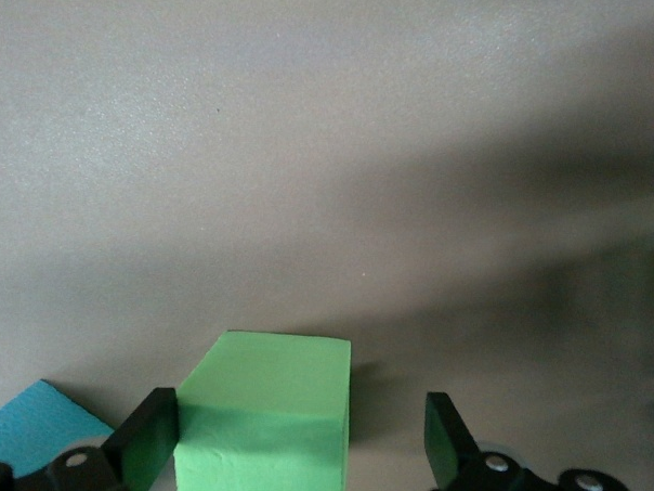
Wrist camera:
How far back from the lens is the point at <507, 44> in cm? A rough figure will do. 16 centimeters
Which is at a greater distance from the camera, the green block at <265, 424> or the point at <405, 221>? the point at <405, 221>
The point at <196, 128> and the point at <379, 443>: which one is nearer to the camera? the point at <196, 128>
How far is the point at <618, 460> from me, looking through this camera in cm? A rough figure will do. 20 centimeters
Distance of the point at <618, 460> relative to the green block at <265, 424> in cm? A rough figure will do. 18 centimeters
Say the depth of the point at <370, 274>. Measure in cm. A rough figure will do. 19 centimeters
